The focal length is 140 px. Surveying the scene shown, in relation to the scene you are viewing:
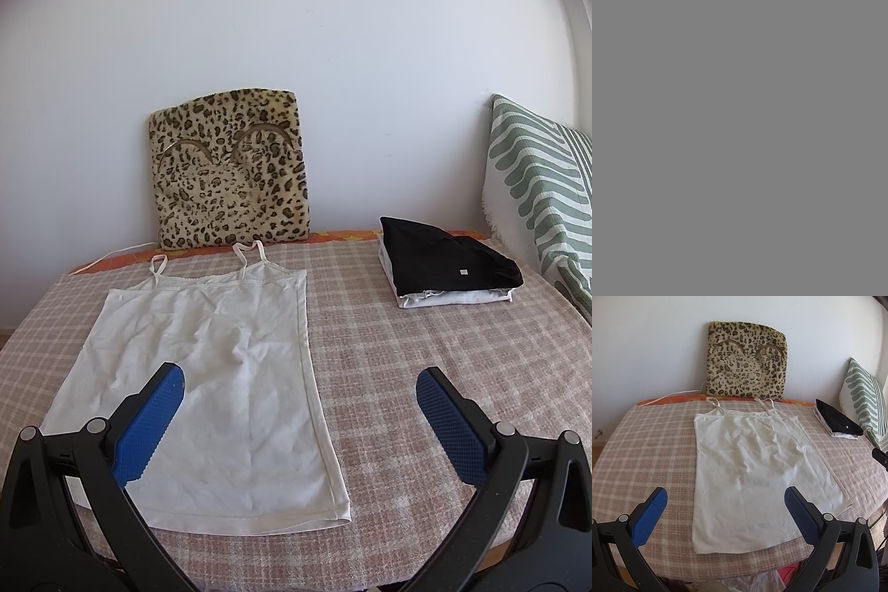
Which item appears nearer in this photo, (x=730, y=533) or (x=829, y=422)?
(x=730, y=533)

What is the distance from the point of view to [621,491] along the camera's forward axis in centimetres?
21.6

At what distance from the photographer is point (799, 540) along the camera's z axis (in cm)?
20.3

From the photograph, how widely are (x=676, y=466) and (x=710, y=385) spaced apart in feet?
1.36

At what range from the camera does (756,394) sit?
608mm

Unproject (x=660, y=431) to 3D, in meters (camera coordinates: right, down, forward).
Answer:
(-0.241, -0.040, 0.378)

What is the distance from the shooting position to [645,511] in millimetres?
63

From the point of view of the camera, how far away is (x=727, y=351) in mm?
506

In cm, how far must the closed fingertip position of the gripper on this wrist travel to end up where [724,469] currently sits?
17.7

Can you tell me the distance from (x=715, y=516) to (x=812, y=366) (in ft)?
2.81

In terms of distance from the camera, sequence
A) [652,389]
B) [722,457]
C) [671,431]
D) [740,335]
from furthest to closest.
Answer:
[652,389] > [740,335] > [671,431] > [722,457]

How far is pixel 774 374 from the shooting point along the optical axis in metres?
0.57

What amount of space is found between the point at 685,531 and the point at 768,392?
612 millimetres

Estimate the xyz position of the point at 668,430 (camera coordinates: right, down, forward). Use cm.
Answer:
(-21.4, -4.2, 38.5)

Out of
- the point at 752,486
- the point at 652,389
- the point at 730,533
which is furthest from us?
the point at 652,389

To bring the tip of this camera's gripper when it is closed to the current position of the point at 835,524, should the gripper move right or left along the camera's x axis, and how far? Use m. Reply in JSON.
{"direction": "right", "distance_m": 0.067}

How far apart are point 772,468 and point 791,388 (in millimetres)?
594

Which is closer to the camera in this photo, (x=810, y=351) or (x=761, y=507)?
(x=761, y=507)

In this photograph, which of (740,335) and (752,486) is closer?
(752,486)

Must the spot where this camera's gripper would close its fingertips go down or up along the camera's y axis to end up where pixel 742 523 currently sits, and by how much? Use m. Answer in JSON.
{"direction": "down", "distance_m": 0.102}

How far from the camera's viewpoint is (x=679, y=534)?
0.19m

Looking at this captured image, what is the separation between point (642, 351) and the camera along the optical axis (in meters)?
0.43

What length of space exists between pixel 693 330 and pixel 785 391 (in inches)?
22.63

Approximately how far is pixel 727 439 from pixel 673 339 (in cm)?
52.5

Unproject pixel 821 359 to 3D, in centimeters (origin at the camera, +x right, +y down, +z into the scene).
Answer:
(49.4, -49.8, 61.5)

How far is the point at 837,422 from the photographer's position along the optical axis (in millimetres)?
499

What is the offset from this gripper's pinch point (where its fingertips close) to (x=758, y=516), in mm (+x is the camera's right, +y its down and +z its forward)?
(48, 94, 103)
